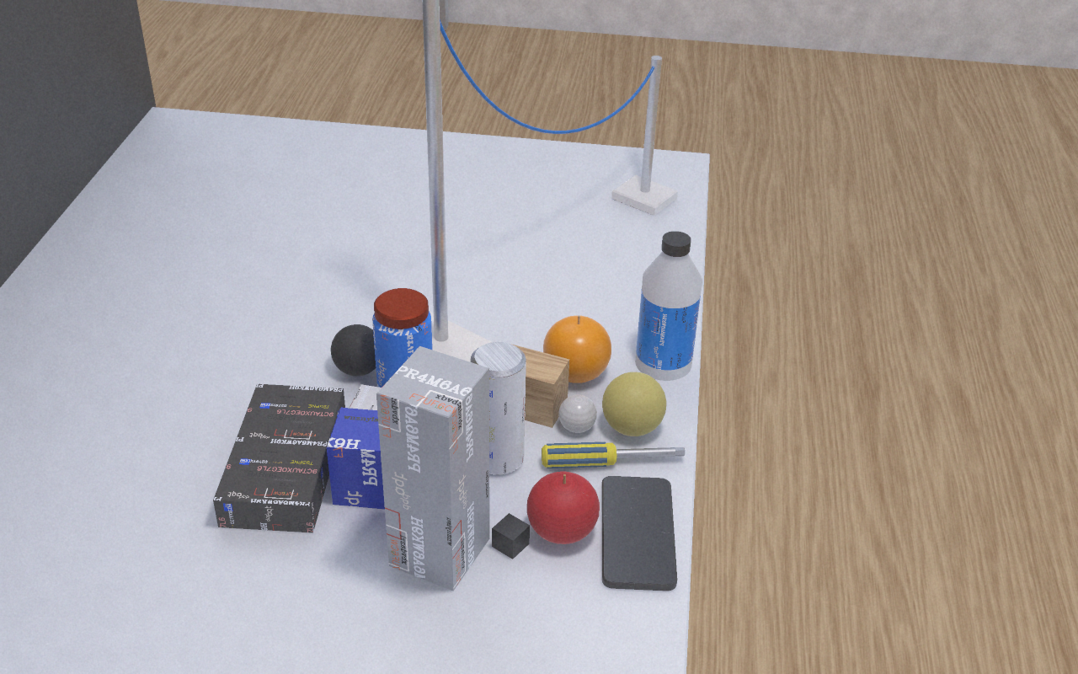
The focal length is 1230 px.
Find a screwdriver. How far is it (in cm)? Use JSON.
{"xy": [596, 454], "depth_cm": 123.3}
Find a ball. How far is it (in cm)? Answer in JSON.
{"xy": [354, 350], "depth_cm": 131.6}
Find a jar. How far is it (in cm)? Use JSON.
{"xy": [399, 329], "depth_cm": 126.3}
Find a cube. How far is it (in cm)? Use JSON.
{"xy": [510, 536], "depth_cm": 113.4}
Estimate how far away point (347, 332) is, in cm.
132.5
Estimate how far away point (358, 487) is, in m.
1.18
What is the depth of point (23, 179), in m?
1.50
